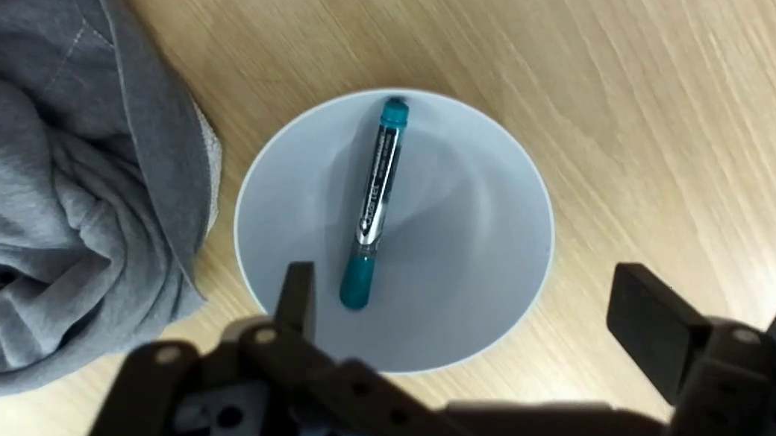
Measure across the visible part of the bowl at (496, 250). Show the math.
True span ≈ 17.3 cm
Edges: (268, 141), (525, 313)
Apparent span = sqrt((525 - 268)^2 + (313 - 141)^2) = 309 px
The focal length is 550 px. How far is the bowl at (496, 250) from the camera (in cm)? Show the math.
Depth = focal length * true span / apparent span = 550 * 17.3 / 309 = 30.8 cm
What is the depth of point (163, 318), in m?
0.348
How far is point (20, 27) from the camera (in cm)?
30.4
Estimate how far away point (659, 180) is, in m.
0.335
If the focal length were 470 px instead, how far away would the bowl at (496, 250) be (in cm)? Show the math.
Depth = focal length * true span / apparent span = 470 * 17.3 / 309 = 26.3 cm
